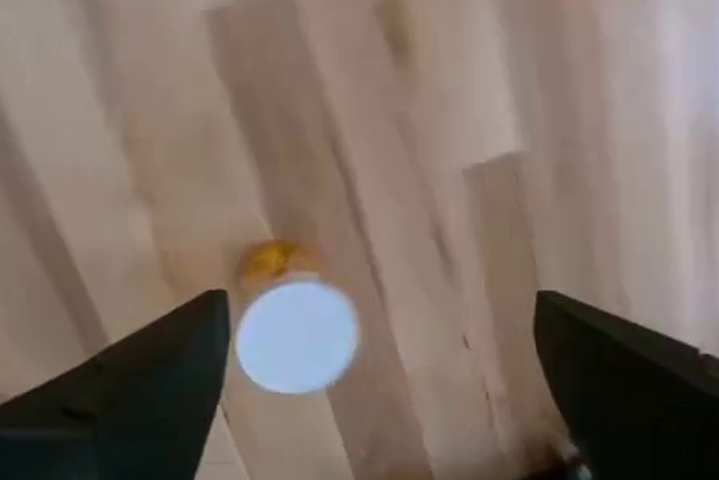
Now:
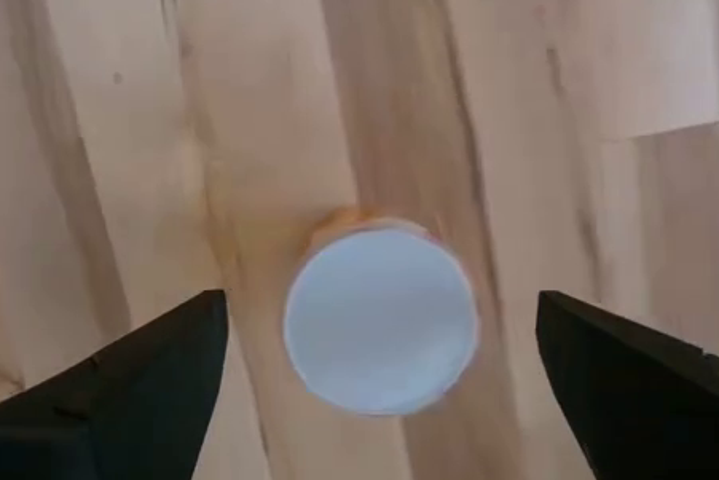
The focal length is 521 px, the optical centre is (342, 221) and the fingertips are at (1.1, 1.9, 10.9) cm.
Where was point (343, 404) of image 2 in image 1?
[282, 390]
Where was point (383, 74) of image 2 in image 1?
[281, 145]
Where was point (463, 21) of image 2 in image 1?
[336, 102]
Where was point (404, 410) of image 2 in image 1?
[325, 389]
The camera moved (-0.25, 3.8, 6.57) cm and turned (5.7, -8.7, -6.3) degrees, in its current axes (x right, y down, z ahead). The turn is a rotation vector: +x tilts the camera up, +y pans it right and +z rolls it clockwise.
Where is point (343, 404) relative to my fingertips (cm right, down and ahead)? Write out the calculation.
Same point in image 1: (282, 390)
Lens distortion: small
Corrected for the turn = (282, 390) rotated by (-5.7, 8.7, 6.3) degrees = (339, 444)
Disparity in y = 444 - 404 = 40 px
Pixels from centre = 444 - 221 = 223 px
Depth = (focal length * move down - pixels from centre * move ahead) / disparity = (521 * 3.8 - 223 * 6.57) / 40 = (1979.8 - 1465.11) / 40 = 514.69 / 40 = 12.9 cm
Right of the camera = (x - centre x) * depth / focal length = (343 - 342) * 12.9 / 521 = 0.0 cm
Down from the camera = (y - centre y) * depth / focal length = (404 - 221) * 12.9 / 521 = 4.5 cm
Offset = (right, down, depth) - fingertips = (0.0, 4.5, 12.9) - (1.1, 1.9, 10.9) = (-1.1, 2.6, 2.0) cm
Between the fingers? no
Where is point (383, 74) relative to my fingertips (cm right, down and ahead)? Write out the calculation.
Same point in image 1: (281, 145)
Lens distortion: small
Corrected for the turn = (281, 145) rotated by (-5.7, 8.7, 6.3) degrees = (366, 196)
Disparity in y = 196 - 74 = 122 px
Pixels from centre = 196 - 221 = -25 px
Depth = (focal length * move down - pixels from centre * move ahead) / disparity = (521 * 3.8 - (-25) * 6.57) / 122 = (1979.8 - (-164.25)) / 122 = 2144.05 / 122 = 17.6 cm
Right of the camera = (x - centre x) * depth / focal length = (383 - 342) * 17.6 / 521 = 1.4 cm
Down from the camera = (y - centre y) * depth / focal length = (74 - 221) * 17.6 / 521 = -5.0 cm
Offset = (right, down, depth) - fingertips = (1.4, -5.0, 17.6) - (1.1, 1.9, 10.9) = (0.3, -6.9, 6.7) cm
Between the fingers? no
